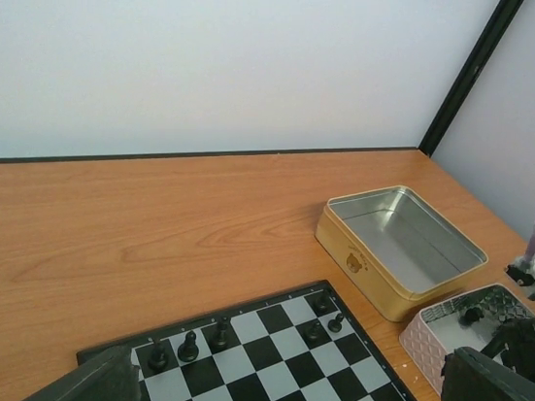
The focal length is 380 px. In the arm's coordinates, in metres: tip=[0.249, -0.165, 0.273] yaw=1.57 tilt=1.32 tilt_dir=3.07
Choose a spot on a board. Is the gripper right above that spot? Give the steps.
Board: pixel (284, 398)
Where the gripper would land: below the image
Gap right in the image ≈ 0.060 m
Gap up in the image ≈ 0.120 m
Image right, in the arm's axes = (cos(yaw), sin(yaw)) = (cos(1.57), sin(1.57)) = (0.001, 1.000)
Image up, in the arm's axes = (-sin(yaw), cos(yaw)) = (-1.000, 0.001)
Move = gap right × image right + gap up × image up = 0.060 × (0.001, 1.000) + 0.120 × (-1.000, 0.001) = (-0.120, 0.060) m
Goal = tip + move = (0.249, -0.165) + (-0.120, 0.060) = (0.129, -0.105) m
Distance to move = √((-0.120)² + 0.060²) = 0.134 m
Lined up (within 0.02 m)? 0.134 ≥ 0.02, so no
